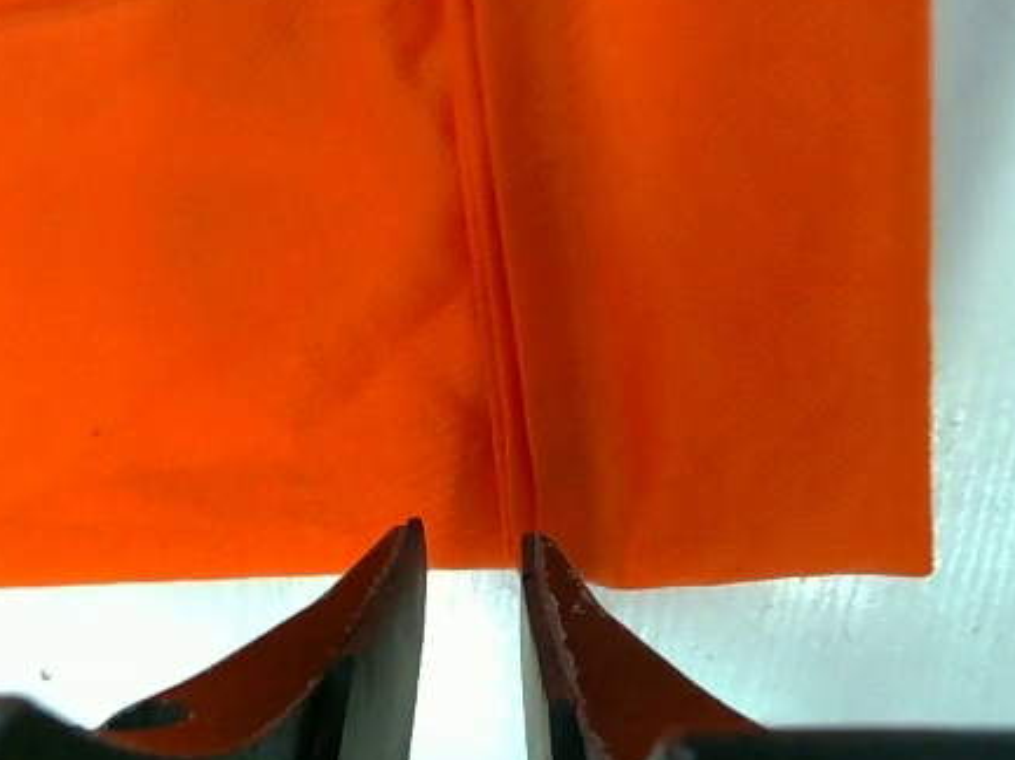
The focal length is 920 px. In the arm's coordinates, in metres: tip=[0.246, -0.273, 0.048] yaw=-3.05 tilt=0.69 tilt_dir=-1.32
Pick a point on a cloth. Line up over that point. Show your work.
Cloth: pixel (237, 224)
Going straight down, the gripper lands at: (496, 505)
Offset right in the picture ≈ -0.049 m
Offset up in the picture ≈ 0.053 m
Picture right, in the arm's axes = (cos(yaw), sin(yaw)) = (cos(-3.05), sin(-3.05)) = (-0.996, -0.091)
Picture up, in the arm's axes = (-sin(yaw), cos(yaw)) = (0.091, -0.996)
Move = offset right · picture right + offset up · picture up = -0.049 · (-0.996, -0.091) + 0.053 · (0.091, -0.996) = (0.054, -0.048) m
Target = tip + move = (0.246, -0.273) + (0.054, -0.048) = (0.300, -0.321) m
Length of the move = √(0.054² + (-0.048)²) = 0.072 m
Lined up before the move (within 0.02 m)? 0.072 ≥ 0.02, so no
